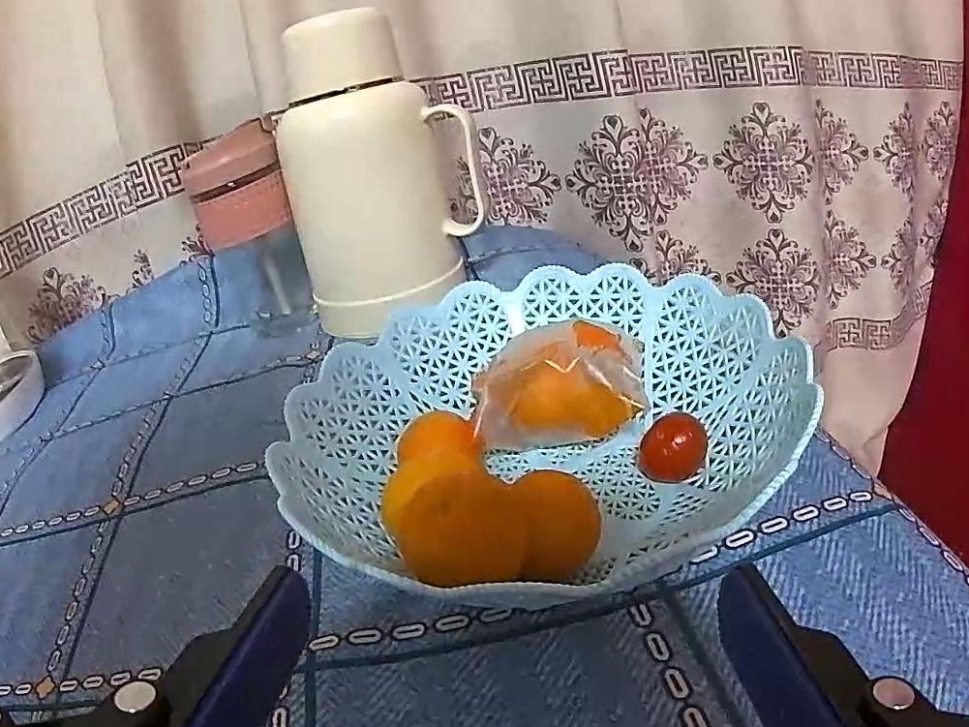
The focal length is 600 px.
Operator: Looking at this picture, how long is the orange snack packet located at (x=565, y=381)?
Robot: 7.1 centimeters
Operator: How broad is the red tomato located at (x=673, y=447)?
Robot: 2.8 centimeters
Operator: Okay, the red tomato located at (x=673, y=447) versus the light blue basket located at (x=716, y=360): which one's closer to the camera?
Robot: the red tomato
